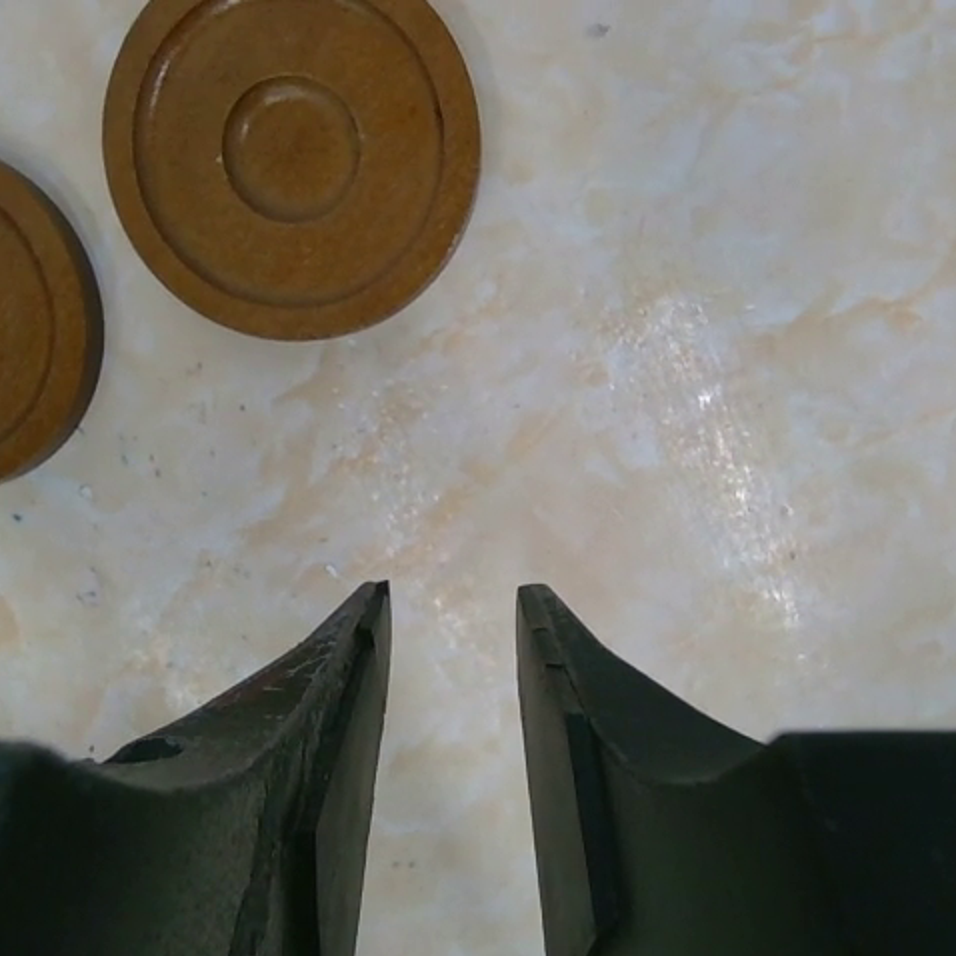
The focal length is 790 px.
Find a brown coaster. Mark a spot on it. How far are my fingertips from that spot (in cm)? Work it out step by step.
Where the fingertips would meet: pixel (452, 593), depth: about 14.9 cm
Brown coaster: pixel (293, 141), depth: about 22.5 cm
Ahead = object depth - fingertip depth = 22.5 - 14.9 = 7.6 cm
Right of the fingertips: about -4.8 cm
Down from the fingertips: about -12.0 cm
Straight-line distance = sqrt(ahead^2 + right^2 + down^2) = sqrt(7.6^2 + (-4.8)^2 + (-12.0)^2) = 15.0 cm
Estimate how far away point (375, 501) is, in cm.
24.9
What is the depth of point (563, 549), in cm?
24.8
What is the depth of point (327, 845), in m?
0.082
